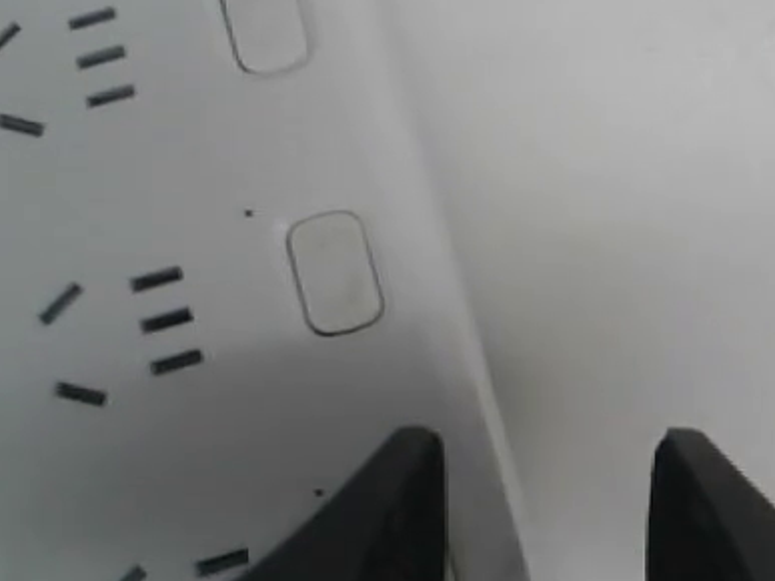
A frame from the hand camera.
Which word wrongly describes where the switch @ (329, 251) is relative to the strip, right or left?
left

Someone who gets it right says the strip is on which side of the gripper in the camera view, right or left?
left

